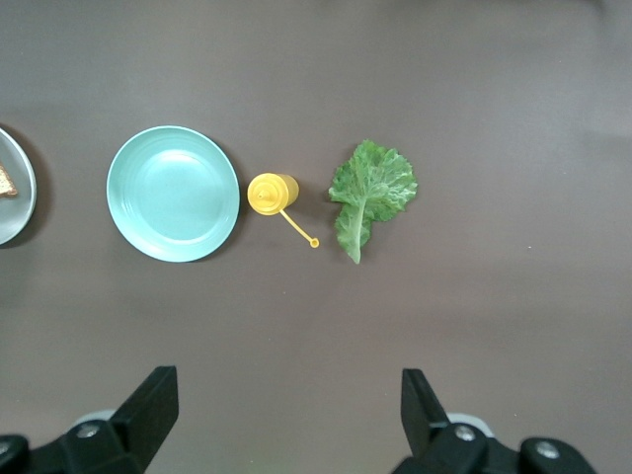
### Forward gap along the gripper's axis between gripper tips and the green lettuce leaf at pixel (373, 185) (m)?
0.395 meters

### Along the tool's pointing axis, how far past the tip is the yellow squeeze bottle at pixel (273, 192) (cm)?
27.2 centimeters

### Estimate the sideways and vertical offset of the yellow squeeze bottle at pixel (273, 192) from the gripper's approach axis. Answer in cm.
left: 3.7 centimeters, up: 8.0 centimeters

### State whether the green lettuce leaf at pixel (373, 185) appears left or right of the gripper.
right

